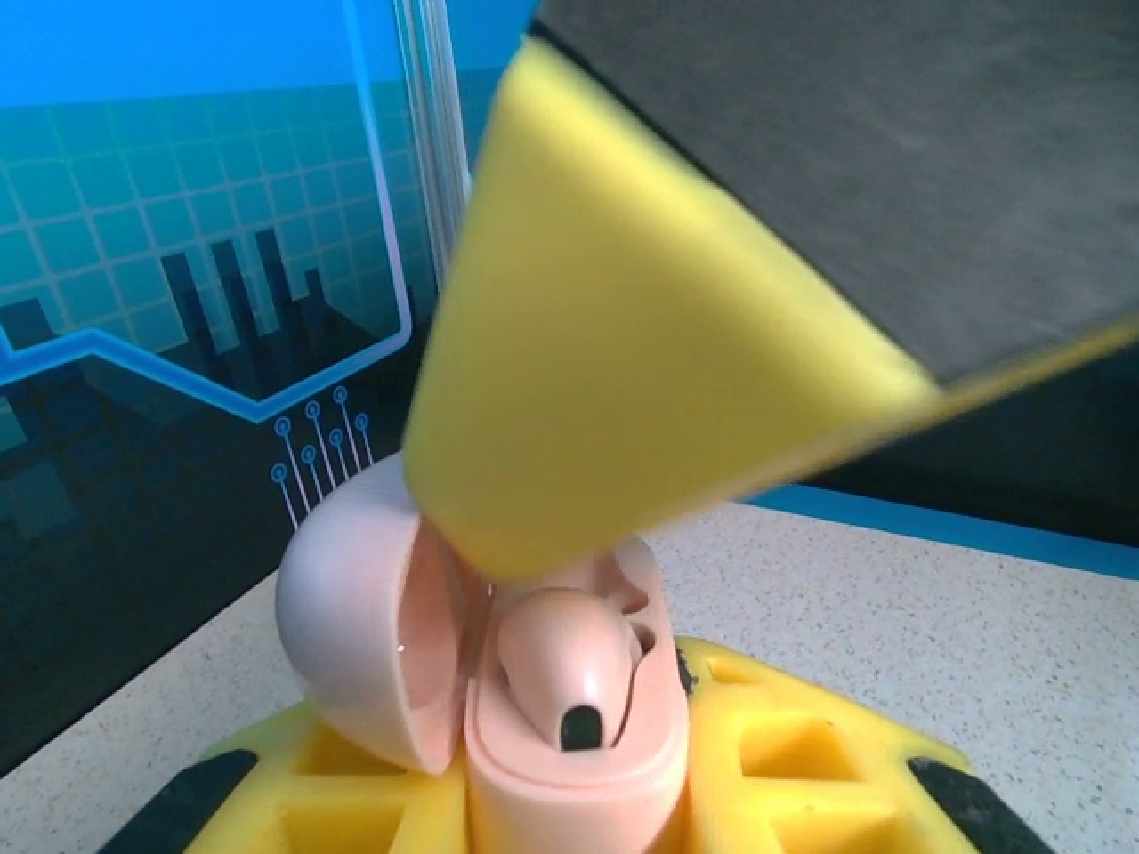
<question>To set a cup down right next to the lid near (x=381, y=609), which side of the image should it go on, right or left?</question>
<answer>left</answer>
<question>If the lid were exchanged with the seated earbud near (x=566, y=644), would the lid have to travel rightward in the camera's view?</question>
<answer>yes</answer>
